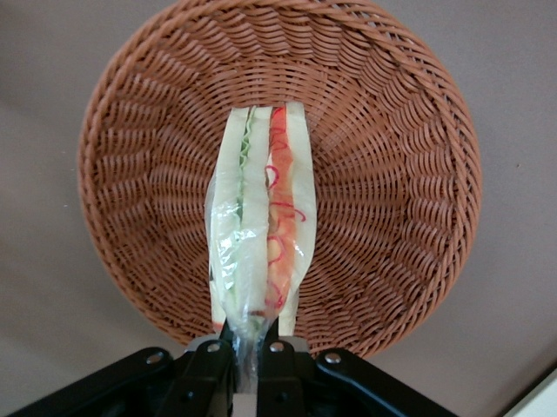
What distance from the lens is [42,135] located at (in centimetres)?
30.9

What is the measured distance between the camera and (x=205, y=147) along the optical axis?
0.916ft

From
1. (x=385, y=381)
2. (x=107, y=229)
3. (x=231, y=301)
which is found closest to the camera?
(x=385, y=381)

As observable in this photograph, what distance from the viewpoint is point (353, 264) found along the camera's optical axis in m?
0.30

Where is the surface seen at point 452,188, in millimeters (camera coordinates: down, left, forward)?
(-17, -117, 230)

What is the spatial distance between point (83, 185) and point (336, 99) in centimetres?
20.6

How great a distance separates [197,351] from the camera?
0.12 metres

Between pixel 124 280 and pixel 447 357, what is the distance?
12.17 inches

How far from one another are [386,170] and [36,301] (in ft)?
1.28

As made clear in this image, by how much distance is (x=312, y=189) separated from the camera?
0.15 meters

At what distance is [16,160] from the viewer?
0.32m

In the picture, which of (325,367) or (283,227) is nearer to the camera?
(325,367)

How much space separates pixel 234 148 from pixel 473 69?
0.663 feet

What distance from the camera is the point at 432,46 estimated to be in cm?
24.8

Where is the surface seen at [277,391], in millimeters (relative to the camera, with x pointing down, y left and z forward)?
(47, 1, 88)

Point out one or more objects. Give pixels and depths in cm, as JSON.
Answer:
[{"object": "basket", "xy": [383, 200], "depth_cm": 27.6}, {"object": "sandwich", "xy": [280, 191], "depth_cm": 14.6}]

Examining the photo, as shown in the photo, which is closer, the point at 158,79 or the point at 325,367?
the point at 325,367

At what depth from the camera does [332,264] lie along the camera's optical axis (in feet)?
0.99
